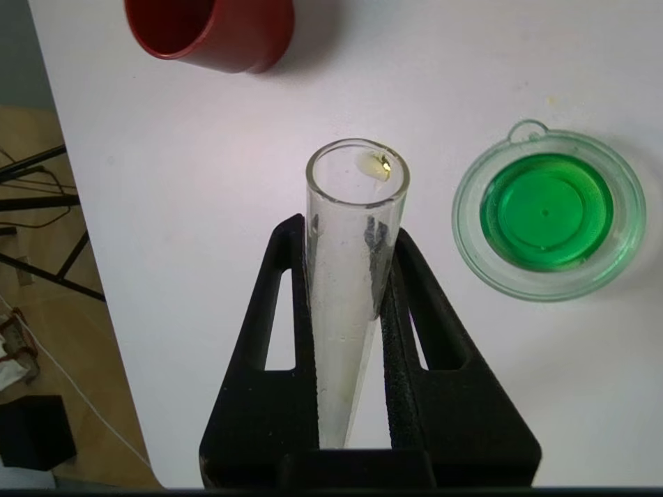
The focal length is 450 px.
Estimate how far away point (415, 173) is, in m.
0.304
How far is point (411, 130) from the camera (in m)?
0.301
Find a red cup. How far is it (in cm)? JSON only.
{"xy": [226, 35], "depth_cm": 27.3}
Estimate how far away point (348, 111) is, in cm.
32.1
